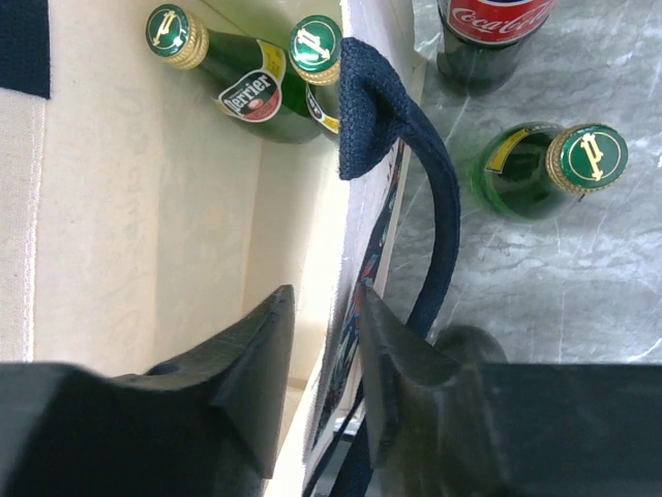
(1) How far into the scene is point 78,335, counting from the camera (millimetres)? Roughly is fine.
Solution: 206 millimetres
(2) What's the depth to point 247,37 (millimetres)? Roughly is fine.
Solution: 259 millimetres
(3) Tell me the distance between point 268,259 and point 114,155. I need it in millimetres. Roughly is fine.
Solution: 204 millimetres
(4) What depth does the camera see point 268,259 at (millimetres)? Roughly is fine.
Solution: 396 millimetres
(5) Less than 100 millimetres between the lens and point 114,155?
Solution: Nope
(6) Say the depth of point 246,32. I need it in millimetres. Roughly is fine.
Solution: 269 millimetres
(7) what is distance of point 160,300 to the camera
I need it in millimetres. Roughly is fine.
Solution: 272 millimetres
(8) Range to point 465,330 (millimetres)? Roughly is fine.
Solution: 354 millimetres
